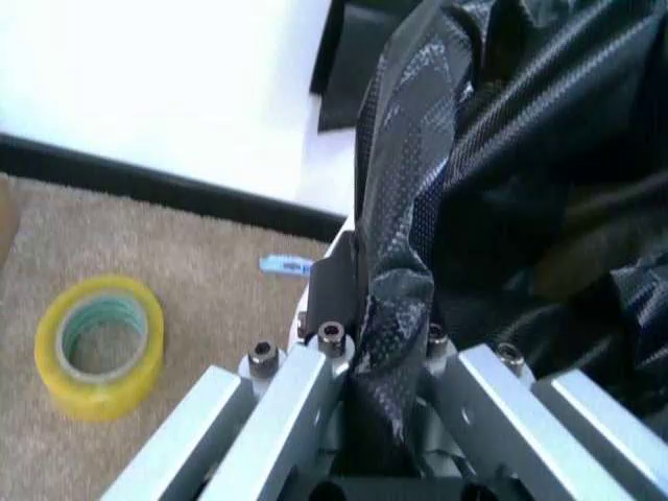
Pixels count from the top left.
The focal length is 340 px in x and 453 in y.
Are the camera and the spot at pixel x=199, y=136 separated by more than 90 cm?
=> nope
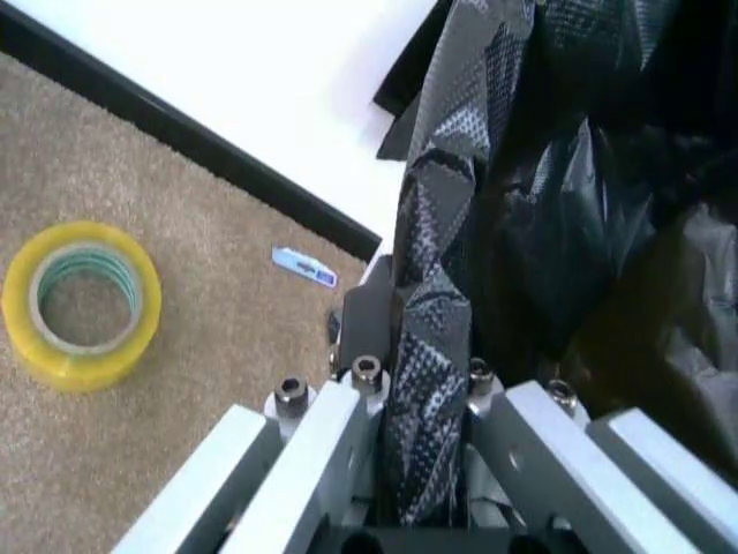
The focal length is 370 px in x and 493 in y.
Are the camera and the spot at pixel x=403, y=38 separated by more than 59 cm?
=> nope
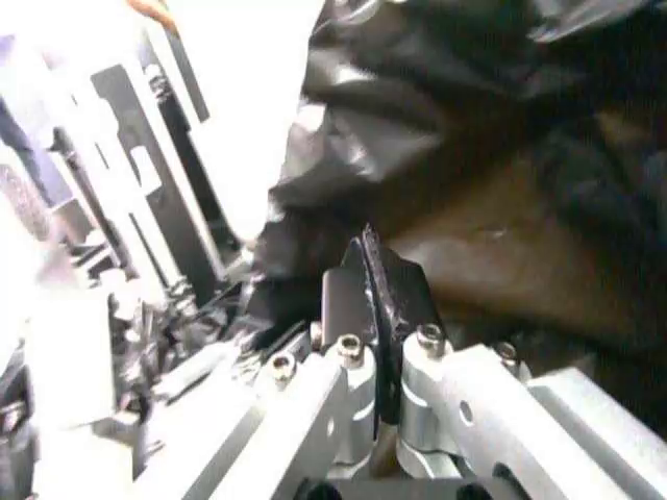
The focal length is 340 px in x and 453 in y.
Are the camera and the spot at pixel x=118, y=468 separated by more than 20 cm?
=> nope
